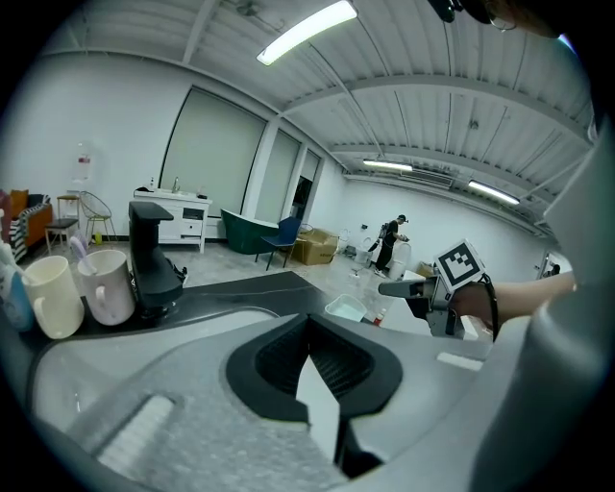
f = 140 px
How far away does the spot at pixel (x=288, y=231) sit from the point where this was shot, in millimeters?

Roughly 2248 mm.

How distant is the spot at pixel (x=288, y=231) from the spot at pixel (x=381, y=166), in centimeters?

Somewhere around 340.7 cm.

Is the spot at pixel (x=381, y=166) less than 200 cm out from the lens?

no

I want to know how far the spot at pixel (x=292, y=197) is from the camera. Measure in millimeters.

Looks like 3385 mm.

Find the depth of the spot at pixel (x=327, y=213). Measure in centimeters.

It's roughly 459.1 cm from the lens.

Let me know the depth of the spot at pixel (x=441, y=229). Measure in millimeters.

About 3064 mm.

